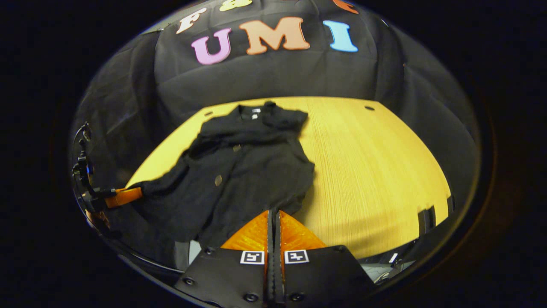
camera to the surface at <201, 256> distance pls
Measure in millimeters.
Roughly 61 mm.

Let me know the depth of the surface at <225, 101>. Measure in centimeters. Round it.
Roughly 83 cm.

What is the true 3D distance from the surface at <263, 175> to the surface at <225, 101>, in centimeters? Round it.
Roughly 79 cm.

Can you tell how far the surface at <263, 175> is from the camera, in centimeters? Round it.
Roughly 32 cm.

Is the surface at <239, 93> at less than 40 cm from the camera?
No.

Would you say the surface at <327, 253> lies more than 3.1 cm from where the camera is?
Yes.

